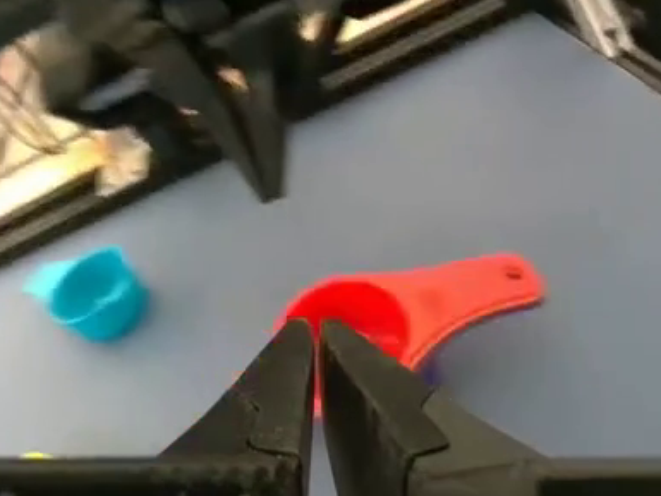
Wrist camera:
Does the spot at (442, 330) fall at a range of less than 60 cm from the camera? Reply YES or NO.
YES
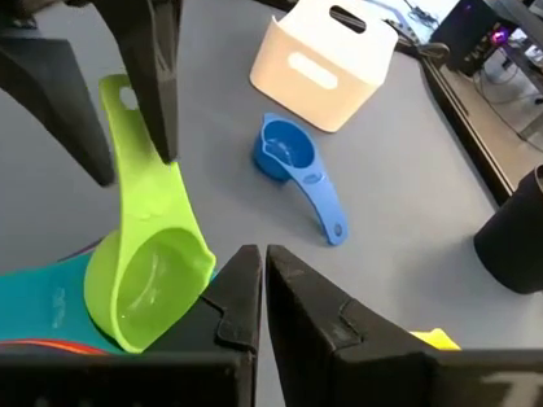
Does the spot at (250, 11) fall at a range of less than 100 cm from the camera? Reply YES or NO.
YES
